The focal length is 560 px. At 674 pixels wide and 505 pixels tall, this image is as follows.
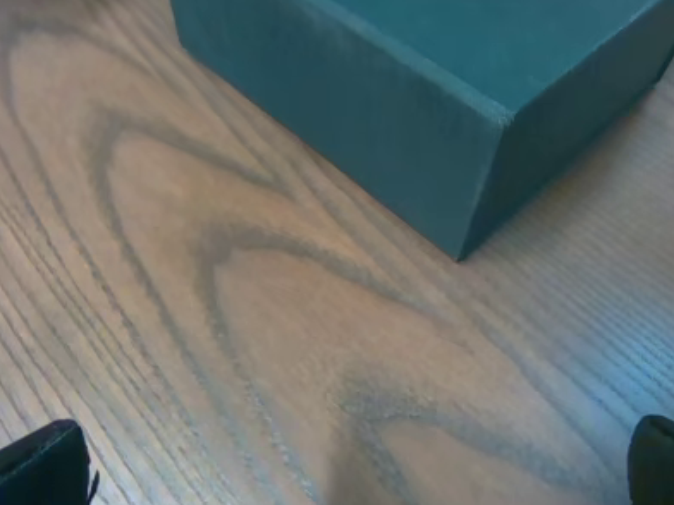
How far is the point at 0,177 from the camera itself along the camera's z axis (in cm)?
26.5

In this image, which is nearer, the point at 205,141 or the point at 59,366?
the point at 59,366

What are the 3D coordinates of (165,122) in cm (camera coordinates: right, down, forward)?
(-8.7, -6.6, 28.6)

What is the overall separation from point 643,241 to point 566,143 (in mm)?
57

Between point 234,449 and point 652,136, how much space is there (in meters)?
0.25

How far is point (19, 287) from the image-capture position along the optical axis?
231 millimetres

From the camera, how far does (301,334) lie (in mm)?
220

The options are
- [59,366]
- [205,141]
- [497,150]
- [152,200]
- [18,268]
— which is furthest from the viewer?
[205,141]

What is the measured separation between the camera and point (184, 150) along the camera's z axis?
276 mm

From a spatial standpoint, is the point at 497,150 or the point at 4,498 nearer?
the point at 4,498

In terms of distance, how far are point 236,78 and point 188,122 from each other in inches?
1.35

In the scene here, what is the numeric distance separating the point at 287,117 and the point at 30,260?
0.13m

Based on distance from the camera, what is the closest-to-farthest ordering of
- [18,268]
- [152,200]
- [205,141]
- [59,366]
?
[59,366], [18,268], [152,200], [205,141]

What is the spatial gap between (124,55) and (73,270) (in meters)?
0.14

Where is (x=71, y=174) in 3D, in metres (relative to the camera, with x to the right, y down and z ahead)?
(-0.126, -0.037, 0.266)

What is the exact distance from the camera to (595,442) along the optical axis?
0.645ft

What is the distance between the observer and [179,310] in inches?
8.90

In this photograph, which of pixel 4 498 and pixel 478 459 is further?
pixel 478 459

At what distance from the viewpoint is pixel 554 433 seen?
0.650 ft

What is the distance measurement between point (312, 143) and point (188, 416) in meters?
0.14

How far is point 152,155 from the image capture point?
27.3 centimetres

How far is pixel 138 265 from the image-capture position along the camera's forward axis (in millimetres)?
238

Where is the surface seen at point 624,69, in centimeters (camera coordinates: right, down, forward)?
(12.3, -7.8, 23.4)
